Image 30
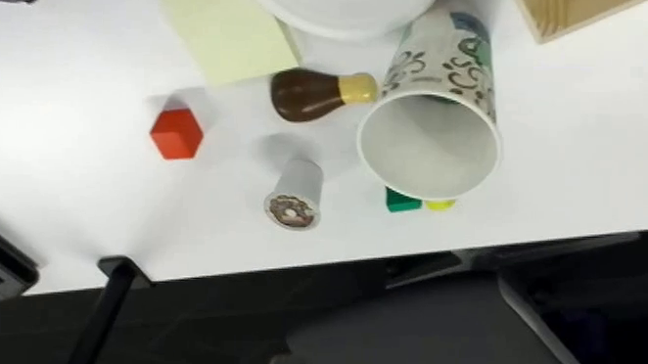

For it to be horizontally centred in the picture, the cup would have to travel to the left.
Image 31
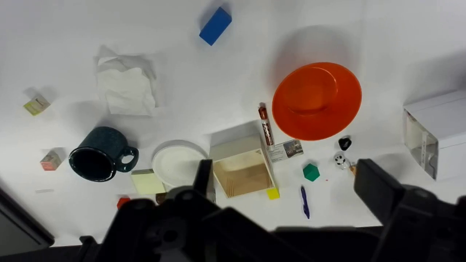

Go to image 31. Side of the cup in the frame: left.
